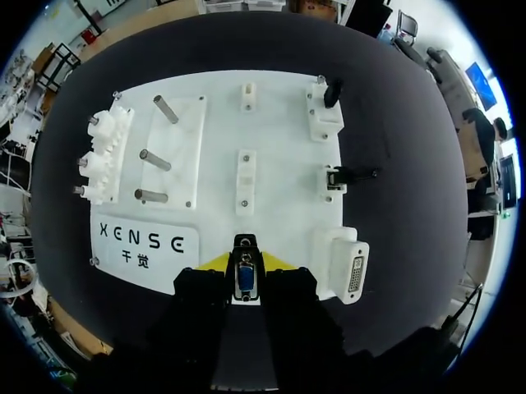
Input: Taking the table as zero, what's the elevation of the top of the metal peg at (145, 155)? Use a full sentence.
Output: Measured up from the table, the highest point of the metal peg at (145, 155) is at 2.2 inches.
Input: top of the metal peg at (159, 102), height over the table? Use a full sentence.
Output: Measured up from the table, the highest point of the metal peg at (159, 102) is at 2.2 inches.
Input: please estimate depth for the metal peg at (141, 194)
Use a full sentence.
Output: The metal peg at (141, 194) sits 4.2 inches from the camera.
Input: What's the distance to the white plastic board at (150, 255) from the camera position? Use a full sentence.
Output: The white plastic board at (150, 255) lies at roughly 5.7 inches from the camera.
